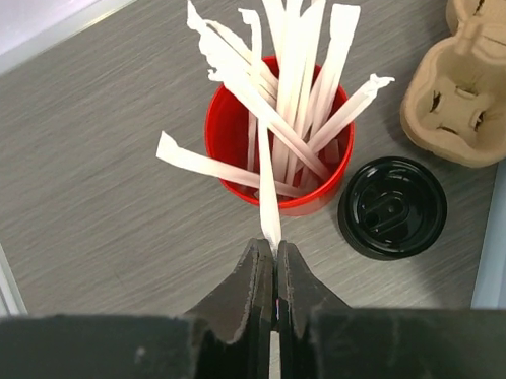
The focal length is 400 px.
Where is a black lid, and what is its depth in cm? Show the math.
Location: (393, 201)
Endpoints: (338, 208), (446, 208)
Span in the image = 446 - 338 = 108 px
Real span ≈ 9.1 cm
Depth = focal length × real span / span in the image = 400 × 9.1 / 108 = 33.7 cm
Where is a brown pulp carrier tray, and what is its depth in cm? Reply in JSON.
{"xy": [469, 104], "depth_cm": 38.5}
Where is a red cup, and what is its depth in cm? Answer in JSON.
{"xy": [226, 124], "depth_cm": 30.3}
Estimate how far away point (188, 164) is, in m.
0.24
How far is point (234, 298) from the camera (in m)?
0.09
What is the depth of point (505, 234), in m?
0.35
